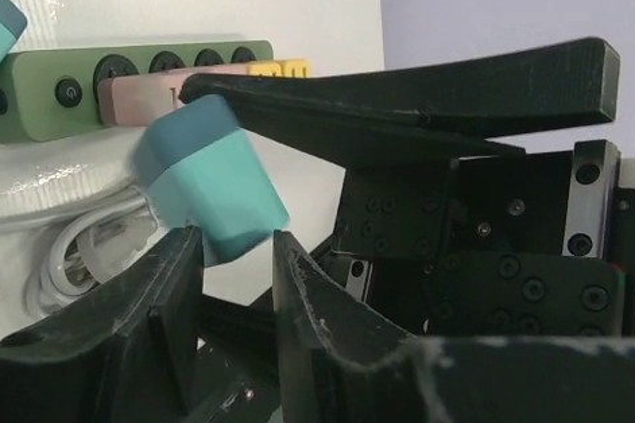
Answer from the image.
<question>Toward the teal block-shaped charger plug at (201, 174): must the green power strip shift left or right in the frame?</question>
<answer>right</answer>
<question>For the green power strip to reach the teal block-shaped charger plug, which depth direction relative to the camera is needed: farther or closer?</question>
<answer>closer</answer>
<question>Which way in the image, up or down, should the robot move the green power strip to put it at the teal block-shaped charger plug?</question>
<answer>down</answer>
